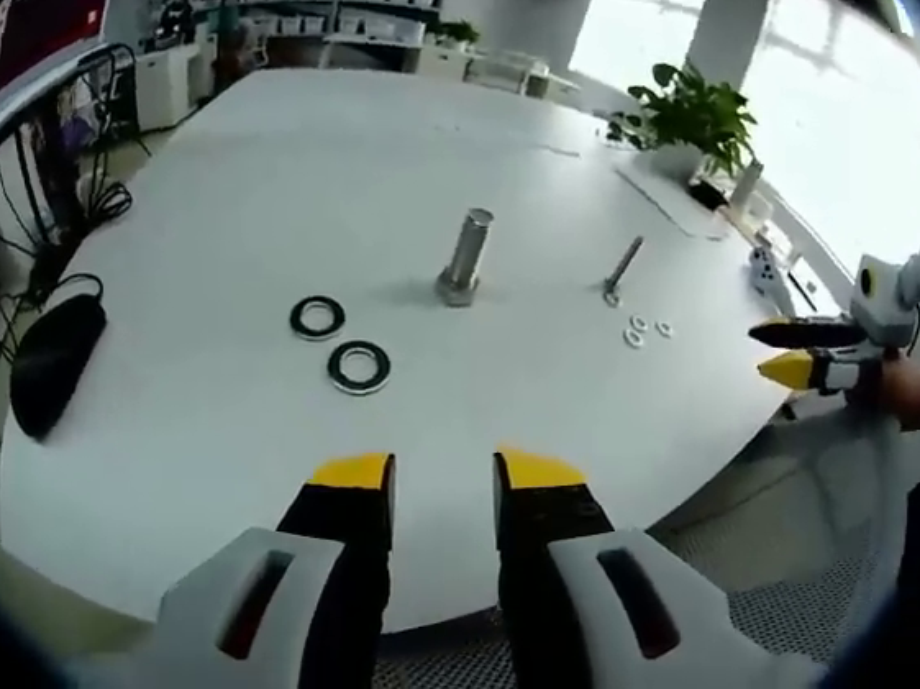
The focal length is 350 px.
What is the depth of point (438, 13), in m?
3.512
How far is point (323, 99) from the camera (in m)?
0.569
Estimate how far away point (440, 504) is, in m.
0.150
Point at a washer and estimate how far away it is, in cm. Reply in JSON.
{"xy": [355, 386], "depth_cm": 18.5}
